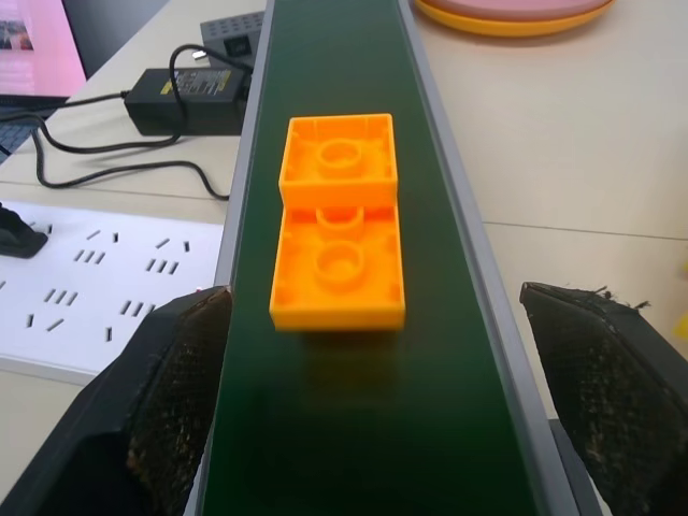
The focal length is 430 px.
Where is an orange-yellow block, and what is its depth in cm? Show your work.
Location: (339, 230)
Opposite edges: (275, 270), (401, 267)
Span in pixels = √((401 - 275)² + (270 - 267)²) = 126 px
Real span ≈ 3.4 cm
Depth = focal length × real span / span in pixels = 430 × 3.4 / 126 = 11.6 cm
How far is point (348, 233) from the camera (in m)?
0.120
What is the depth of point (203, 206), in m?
0.276
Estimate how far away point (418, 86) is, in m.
0.228
